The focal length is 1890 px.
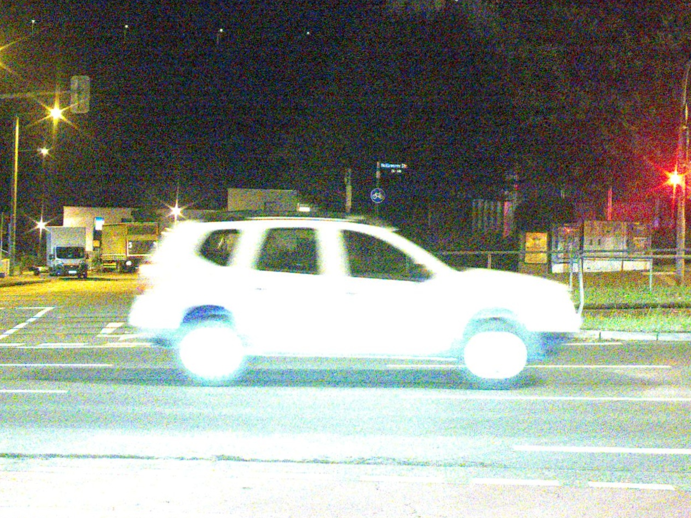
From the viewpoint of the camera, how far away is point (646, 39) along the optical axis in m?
51.1

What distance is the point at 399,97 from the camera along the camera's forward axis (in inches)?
2279

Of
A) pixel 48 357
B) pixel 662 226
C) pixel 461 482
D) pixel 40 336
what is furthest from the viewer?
pixel 662 226

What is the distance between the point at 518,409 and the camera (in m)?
16.3

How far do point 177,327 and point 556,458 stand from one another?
5686 mm

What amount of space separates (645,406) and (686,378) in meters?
2.86

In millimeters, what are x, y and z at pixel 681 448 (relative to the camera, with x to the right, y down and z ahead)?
(2438, 1370, 13741)

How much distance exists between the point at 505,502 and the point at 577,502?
0.44 m

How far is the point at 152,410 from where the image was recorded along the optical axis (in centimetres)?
1574

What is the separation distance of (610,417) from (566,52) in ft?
120

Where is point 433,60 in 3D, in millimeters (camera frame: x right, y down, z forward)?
(2745, -6117, 58606)

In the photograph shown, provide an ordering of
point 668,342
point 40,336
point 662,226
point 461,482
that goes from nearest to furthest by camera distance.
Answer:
point 461,482 < point 668,342 < point 40,336 < point 662,226

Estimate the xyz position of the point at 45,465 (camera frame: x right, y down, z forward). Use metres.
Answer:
(-1.95, 1.33, 12.21)

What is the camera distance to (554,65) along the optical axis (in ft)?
170

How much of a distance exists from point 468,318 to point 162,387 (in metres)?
2.99

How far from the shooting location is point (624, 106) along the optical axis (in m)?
51.2

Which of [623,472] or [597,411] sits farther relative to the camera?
[597,411]

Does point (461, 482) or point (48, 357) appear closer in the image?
point (461, 482)

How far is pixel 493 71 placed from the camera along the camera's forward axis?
59.4 meters

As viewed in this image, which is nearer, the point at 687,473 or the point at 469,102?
the point at 687,473

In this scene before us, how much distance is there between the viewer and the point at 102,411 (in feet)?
51.2

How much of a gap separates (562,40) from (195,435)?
4062cm

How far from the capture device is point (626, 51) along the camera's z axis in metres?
52.3
